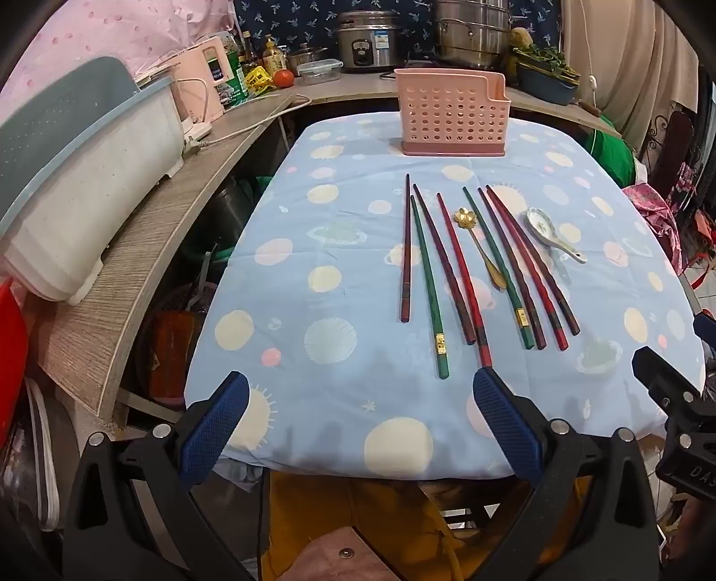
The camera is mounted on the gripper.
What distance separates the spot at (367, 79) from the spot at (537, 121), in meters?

0.56

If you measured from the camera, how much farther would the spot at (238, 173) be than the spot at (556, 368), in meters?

0.43

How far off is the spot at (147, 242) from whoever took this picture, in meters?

0.27

